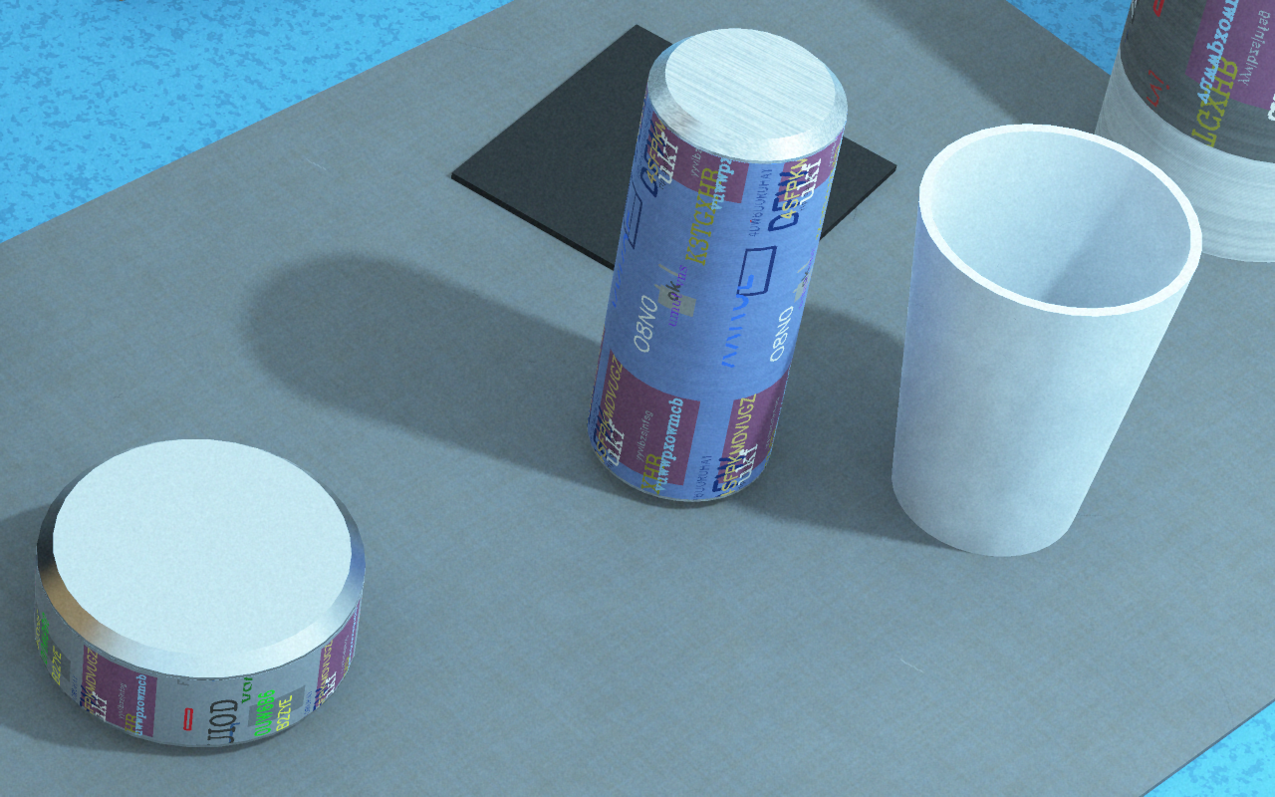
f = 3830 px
the depth at the point at (156, 175)? (Unit: mm)
Answer:
1144 mm.
Tell me the distance between the camera and the can seen at (197, 592). (Unit: mm)
Answer:
978 mm.
Estimate the distance that separates the cup seen at (1014, 362) and the point at (686, 396). (Unit: mm)
Answer:
91 mm.
